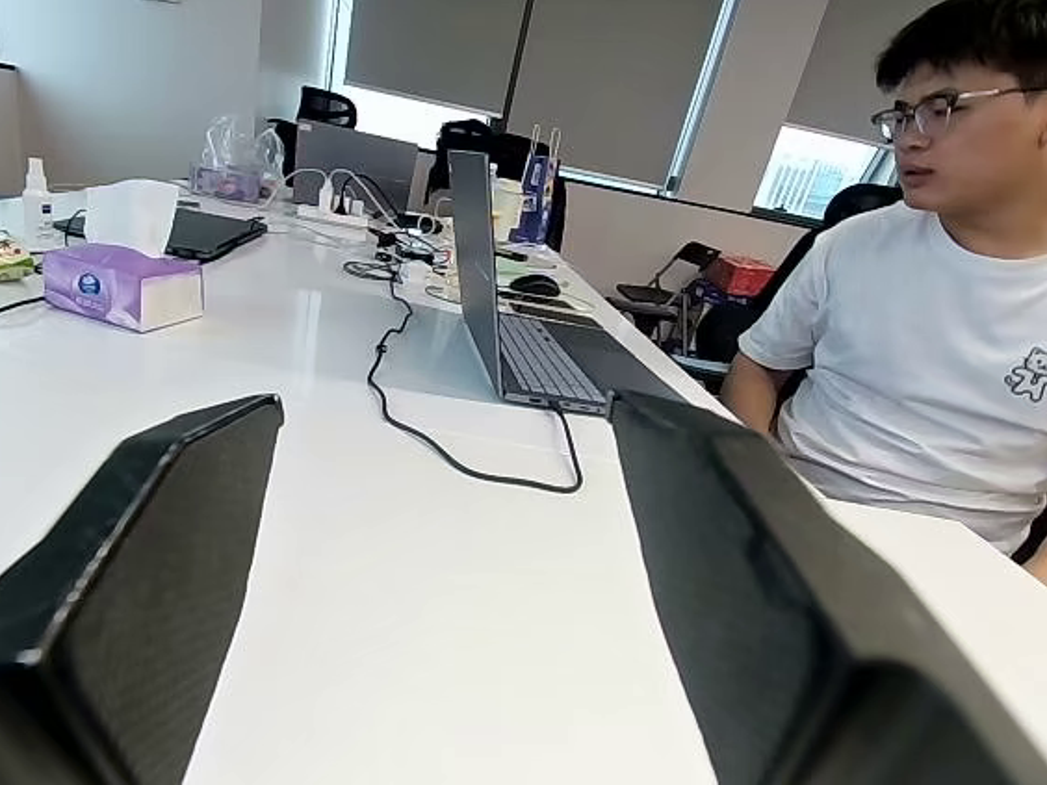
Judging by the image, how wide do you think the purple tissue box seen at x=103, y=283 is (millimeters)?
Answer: 80
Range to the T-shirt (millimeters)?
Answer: 779
